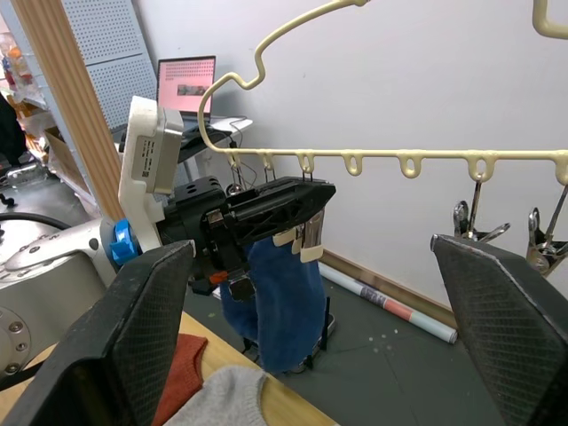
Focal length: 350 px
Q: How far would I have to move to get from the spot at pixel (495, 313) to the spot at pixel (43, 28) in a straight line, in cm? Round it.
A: 50cm
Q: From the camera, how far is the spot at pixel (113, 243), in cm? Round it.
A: 19cm
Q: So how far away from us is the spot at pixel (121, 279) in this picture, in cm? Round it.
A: 7cm
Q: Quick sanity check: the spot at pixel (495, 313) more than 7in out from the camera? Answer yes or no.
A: No
